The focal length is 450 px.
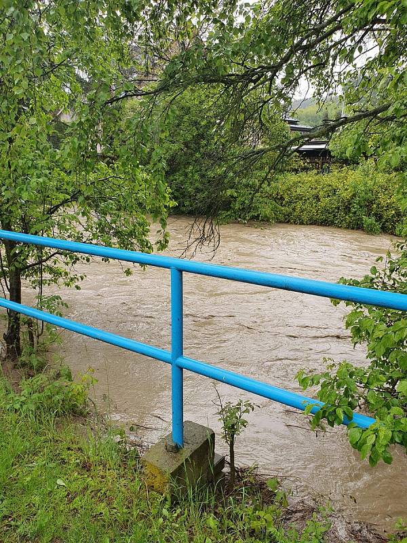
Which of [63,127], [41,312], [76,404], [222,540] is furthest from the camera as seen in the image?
[63,127]

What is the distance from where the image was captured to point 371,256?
1162 cm

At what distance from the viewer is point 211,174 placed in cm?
438

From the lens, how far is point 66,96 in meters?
4.52

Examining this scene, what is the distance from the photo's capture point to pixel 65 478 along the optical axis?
204 centimetres

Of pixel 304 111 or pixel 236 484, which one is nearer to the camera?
pixel 236 484

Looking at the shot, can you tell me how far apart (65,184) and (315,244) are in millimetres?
10110

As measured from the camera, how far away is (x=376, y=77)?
4.43 meters

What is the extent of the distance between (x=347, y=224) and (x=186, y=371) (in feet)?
39.9

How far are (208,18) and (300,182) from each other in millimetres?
13461

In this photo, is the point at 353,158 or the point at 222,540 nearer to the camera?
the point at 222,540

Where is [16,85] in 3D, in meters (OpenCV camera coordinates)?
(-1.15, -1.15, 2.75)

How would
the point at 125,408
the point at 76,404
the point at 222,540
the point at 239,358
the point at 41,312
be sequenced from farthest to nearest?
the point at 239,358 → the point at 125,408 → the point at 76,404 → the point at 41,312 → the point at 222,540

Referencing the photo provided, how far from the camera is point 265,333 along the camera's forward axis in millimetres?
6461

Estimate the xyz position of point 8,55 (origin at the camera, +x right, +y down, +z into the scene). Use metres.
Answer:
(-1.11, -1.23, 2.54)

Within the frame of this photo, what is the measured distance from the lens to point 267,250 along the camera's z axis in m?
12.3

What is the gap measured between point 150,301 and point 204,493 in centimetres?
574

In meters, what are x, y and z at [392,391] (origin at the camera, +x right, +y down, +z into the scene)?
(0.93, 0.59, 2.19)

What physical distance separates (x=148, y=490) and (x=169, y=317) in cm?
502

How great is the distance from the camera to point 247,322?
692cm

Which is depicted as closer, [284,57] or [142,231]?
[284,57]

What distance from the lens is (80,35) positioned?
301cm

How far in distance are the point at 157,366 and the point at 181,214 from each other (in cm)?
1268
